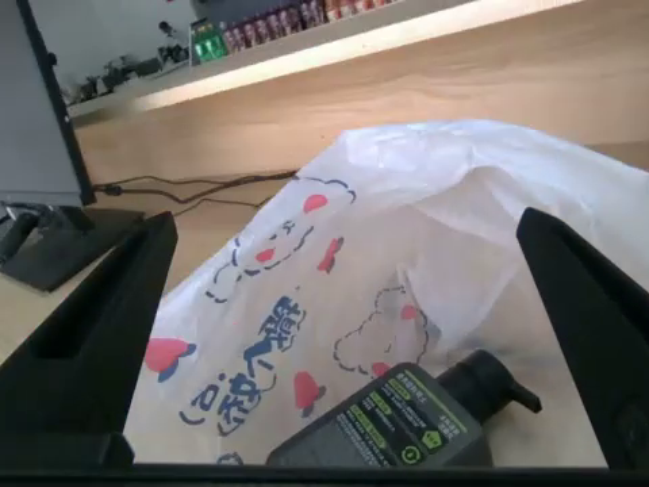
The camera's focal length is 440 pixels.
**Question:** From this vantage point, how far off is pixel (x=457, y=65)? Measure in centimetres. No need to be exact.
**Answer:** 39 cm

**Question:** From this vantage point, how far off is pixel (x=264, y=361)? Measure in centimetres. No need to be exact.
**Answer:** 24 cm

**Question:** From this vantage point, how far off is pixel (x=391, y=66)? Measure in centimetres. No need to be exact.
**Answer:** 42 cm

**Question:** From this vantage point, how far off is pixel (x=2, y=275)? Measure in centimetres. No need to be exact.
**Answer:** 67 cm

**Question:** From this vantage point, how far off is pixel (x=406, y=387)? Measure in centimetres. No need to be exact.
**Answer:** 23 cm

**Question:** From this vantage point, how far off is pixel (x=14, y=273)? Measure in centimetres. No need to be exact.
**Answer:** 63 cm

